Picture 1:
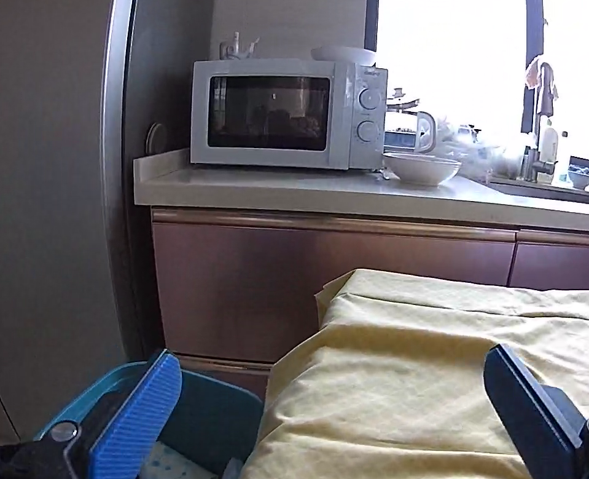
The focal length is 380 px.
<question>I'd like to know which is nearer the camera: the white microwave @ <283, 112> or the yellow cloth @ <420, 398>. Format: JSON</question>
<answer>{"answer": "yellow cloth"}</answer>
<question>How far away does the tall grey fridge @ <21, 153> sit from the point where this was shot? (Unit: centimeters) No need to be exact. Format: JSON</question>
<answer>{"answer_cm": 56}</answer>
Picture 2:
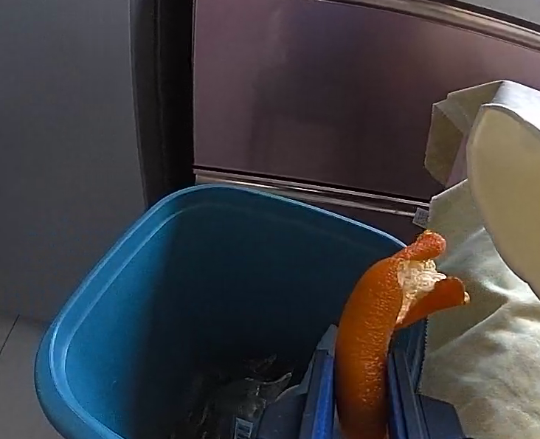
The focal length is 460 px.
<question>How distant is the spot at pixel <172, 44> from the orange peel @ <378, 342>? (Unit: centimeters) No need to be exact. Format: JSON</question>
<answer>{"answer_cm": 62}</answer>
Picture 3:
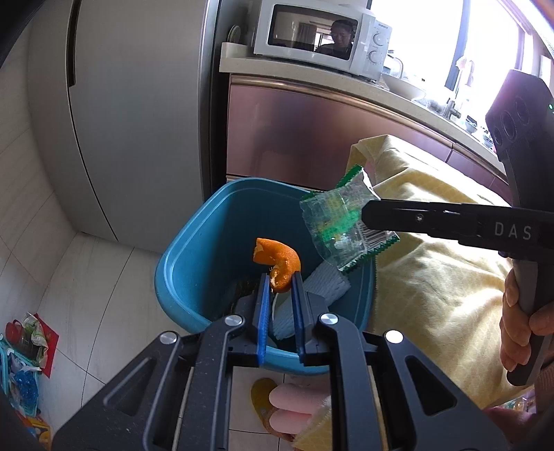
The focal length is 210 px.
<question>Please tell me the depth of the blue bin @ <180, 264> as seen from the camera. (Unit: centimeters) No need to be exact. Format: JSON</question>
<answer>{"answer_cm": 19}</answer>
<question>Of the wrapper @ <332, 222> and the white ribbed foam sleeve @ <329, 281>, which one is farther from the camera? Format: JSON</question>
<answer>{"answer": "white ribbed foam sleeve"}</answer>
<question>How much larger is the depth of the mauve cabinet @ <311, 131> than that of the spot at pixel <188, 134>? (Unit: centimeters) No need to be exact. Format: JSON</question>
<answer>{"answer_cm": 7}</answer>
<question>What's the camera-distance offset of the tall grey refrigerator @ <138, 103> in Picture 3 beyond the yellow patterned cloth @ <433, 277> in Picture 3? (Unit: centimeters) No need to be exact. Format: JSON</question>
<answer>{"answer_cm": 27}</answer>
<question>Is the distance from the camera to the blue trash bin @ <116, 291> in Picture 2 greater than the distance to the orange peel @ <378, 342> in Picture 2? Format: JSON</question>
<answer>{"answer": true}</answer>
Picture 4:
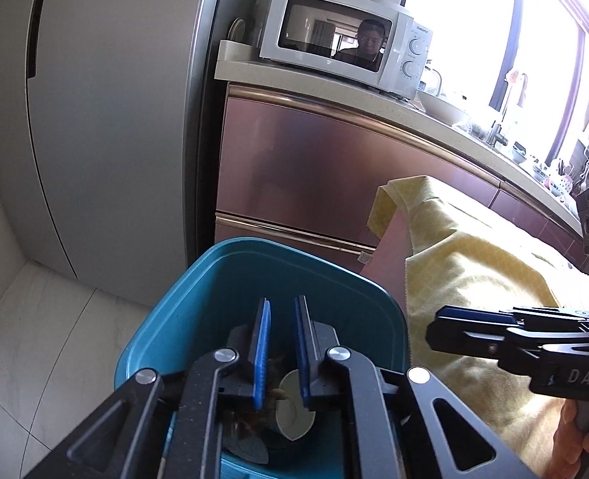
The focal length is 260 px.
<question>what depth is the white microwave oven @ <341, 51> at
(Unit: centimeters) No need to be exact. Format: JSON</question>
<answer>{"answer_cm": 54}</answer>
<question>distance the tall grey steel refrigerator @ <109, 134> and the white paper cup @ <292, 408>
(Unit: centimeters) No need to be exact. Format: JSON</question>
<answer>{"answer_cm": 58}</answer>
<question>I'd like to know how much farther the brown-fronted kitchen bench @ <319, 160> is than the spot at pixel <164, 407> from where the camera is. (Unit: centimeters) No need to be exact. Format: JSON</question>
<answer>{"answer_cm": 48}</answer>
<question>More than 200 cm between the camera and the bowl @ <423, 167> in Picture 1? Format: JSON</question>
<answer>{"answer": false}</answer>
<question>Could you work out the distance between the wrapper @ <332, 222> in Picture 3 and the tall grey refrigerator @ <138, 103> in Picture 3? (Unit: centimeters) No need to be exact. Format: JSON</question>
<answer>{"answer_cm": 57}</answer>
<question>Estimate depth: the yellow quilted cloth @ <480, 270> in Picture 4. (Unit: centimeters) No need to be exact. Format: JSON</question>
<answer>{"answer_cm": 20}</answer>
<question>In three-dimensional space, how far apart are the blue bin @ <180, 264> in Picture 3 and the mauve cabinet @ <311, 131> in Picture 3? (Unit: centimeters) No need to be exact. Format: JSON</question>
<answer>{"answer_cm": 49}</answer>
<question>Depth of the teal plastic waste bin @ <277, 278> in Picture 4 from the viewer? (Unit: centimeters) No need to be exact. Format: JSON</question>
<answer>{"answer_cm": 25}</answer>
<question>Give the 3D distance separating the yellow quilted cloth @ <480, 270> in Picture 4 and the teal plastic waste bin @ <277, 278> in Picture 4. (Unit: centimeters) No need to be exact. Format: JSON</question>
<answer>{"answer_cm": 20}</answer>
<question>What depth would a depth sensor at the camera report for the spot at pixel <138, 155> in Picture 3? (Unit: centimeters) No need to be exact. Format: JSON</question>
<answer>{"answer_cm": 51}</answer>
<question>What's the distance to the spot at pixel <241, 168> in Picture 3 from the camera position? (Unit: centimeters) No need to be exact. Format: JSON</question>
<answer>{"answer_cm": 65}</answer>
